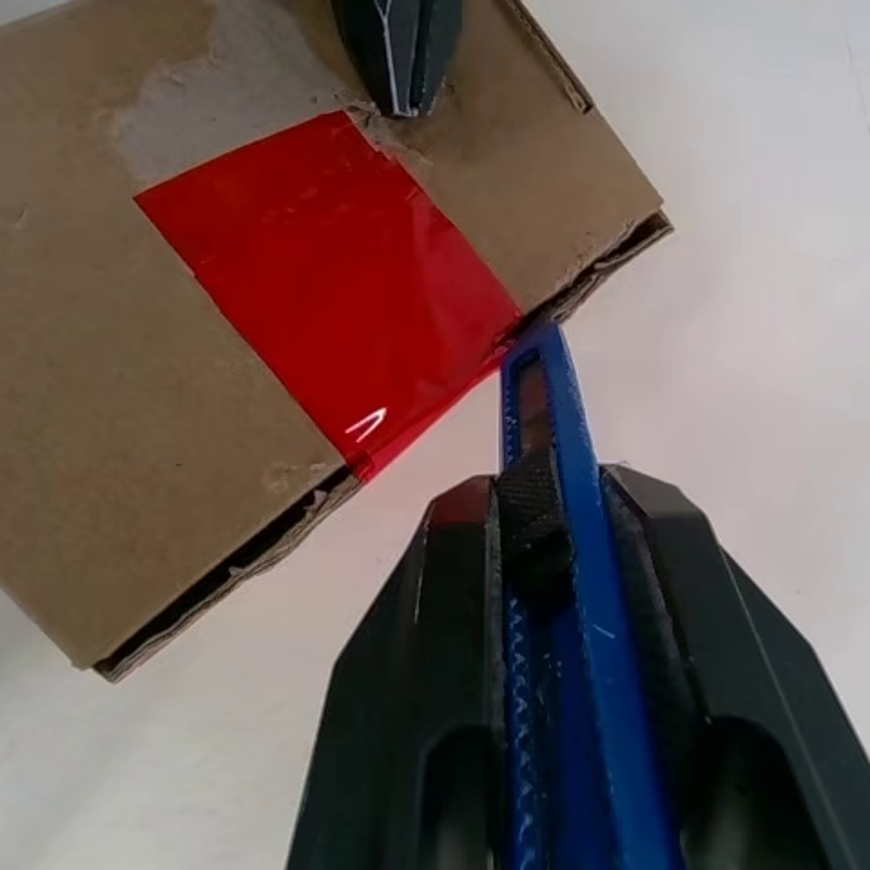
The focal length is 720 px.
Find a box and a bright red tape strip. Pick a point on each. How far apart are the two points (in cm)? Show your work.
Box: at (223, 281), depth ≈ 11.1 cm
Bright red tape strip: at (368, 303), depth ≈ 12.1 cm
Offset in the image plane ≈ 2.1 cm
Depth offset = 12.1 - 11.1 = 1.0 cm
Straight-line distance = √(offset in the image plane² + depth offset²) = √(2.1² + 1.0²) = 2.3 cm
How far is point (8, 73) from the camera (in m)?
0.107
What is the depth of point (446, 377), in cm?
12.2
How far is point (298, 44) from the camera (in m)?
0.129
